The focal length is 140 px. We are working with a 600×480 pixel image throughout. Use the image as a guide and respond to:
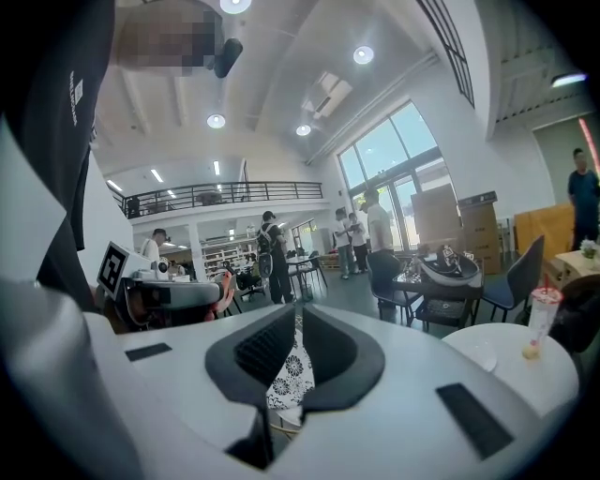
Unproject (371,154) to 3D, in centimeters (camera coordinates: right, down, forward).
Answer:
(245.8, -287.5, 423.6)

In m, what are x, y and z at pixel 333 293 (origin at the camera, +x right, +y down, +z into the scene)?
(0.629, 1.131, 2.631)

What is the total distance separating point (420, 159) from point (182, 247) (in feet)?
29.793

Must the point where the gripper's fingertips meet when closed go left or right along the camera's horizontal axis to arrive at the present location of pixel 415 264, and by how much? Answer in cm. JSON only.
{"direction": "right", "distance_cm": 87.5}

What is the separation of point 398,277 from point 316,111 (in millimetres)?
4606

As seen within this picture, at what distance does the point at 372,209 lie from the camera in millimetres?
1534

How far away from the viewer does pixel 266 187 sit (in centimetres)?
517.1

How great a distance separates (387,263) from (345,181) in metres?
4.856

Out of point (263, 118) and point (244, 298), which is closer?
point (244, 298)

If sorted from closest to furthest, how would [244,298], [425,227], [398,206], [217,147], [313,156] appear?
[425,227] < [244,298] < [398,206] < [217,147] < [313,156]

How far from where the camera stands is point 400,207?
149.60 inches

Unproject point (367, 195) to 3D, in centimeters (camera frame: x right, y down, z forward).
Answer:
(81.3, -50.7, 162.1)

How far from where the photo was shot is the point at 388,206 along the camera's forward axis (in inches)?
162.92

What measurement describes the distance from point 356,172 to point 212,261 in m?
6.043

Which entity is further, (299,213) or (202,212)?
(299,213)

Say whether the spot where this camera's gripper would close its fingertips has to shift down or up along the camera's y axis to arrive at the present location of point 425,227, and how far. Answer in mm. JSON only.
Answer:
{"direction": "up", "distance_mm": 215}

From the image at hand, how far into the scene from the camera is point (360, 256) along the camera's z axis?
3.389 metres

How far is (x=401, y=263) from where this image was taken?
138.4 cm

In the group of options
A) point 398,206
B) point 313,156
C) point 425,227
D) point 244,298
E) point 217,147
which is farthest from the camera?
point 313,156

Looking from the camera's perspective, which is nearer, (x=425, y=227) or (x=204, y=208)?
(x=425, y=227)

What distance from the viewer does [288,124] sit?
4601mm

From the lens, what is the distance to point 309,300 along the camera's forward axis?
8.358 feet

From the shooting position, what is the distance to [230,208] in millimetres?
4369

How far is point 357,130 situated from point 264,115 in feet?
10.926

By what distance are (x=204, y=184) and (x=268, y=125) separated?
3.253 meters

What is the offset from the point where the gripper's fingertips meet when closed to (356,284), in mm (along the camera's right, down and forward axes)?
(1172, 959, 2671)

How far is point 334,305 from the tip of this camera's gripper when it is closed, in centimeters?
238.6
